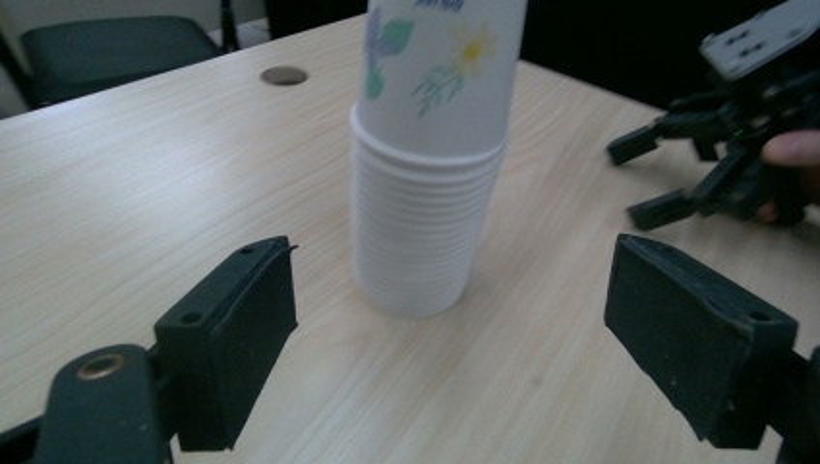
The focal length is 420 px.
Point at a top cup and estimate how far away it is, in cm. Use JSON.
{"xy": [441, 43], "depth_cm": 14.4}
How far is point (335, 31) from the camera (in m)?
0.553
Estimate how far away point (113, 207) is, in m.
0.284
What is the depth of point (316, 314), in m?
0.241
